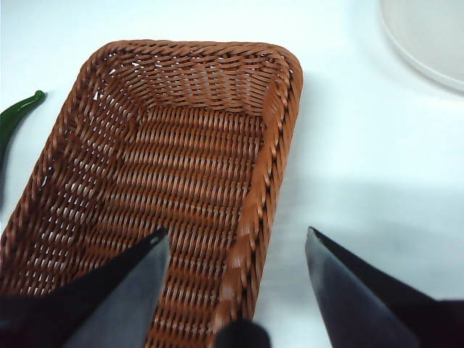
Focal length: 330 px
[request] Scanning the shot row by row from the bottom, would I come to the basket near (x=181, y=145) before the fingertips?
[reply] no
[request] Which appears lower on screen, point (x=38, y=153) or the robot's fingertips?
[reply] the robot's fingertips
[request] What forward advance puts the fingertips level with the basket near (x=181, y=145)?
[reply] roughly 7.1 inches
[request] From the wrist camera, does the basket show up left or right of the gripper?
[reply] left
